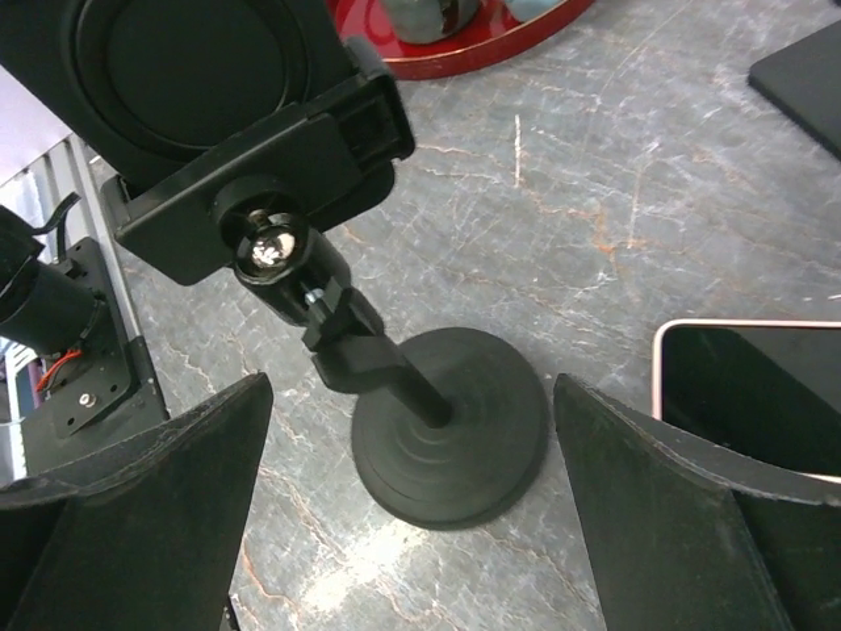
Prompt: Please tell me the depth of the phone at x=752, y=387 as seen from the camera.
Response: 238 millimeters

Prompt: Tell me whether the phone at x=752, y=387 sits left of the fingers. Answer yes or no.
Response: no

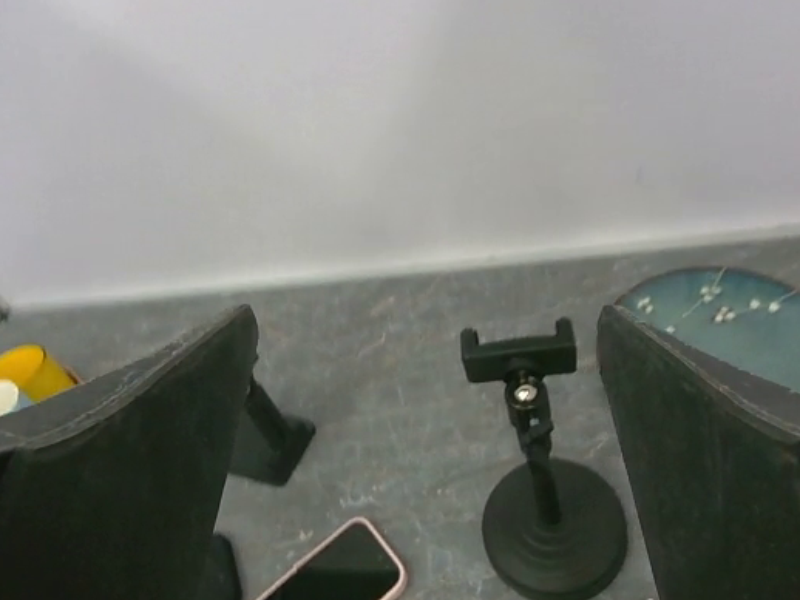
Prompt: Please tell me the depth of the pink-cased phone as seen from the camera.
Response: 468 millimeters

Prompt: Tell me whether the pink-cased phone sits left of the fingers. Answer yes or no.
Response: yes

